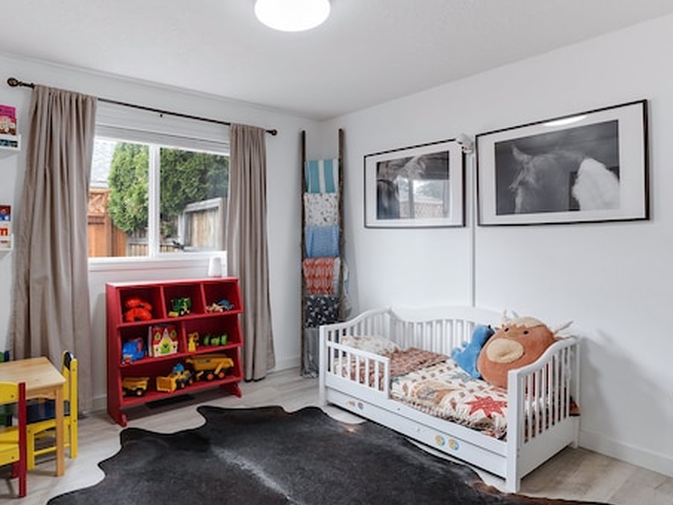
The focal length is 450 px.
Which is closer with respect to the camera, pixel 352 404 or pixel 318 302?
pixel 352 404

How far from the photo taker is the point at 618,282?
9.57 ft

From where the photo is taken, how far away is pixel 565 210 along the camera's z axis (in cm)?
309

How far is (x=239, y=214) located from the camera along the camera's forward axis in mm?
3949

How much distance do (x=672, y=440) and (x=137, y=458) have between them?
3.00 metres

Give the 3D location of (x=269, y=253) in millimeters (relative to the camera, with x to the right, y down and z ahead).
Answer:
(-654, 5, 4295)

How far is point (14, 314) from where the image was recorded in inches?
110

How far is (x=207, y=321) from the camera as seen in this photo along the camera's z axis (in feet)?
12.4

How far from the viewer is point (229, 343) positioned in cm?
370

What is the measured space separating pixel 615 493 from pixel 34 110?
4.08m

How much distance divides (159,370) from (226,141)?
6.67 ft

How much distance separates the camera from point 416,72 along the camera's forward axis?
341cm

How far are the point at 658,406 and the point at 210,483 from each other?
2518 millimetres

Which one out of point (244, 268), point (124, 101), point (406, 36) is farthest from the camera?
point (244, 268)

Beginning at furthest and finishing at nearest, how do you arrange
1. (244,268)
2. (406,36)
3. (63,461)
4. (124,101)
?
(244,268)
(124,101)
(406,36)
(63,461)

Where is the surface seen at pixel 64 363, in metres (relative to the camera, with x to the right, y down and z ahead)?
(-1.67, 0.68, 2.63)

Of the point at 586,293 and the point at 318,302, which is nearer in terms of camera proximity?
the point at 586,293

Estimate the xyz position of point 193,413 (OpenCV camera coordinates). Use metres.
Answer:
(-1.06, 1.19, 3.27)

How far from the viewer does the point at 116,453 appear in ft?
8.60

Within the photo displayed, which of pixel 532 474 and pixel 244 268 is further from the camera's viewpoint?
pixel 244 268

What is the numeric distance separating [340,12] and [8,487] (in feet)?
10.0

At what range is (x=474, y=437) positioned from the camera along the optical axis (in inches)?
104

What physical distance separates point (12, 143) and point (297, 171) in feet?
8.12
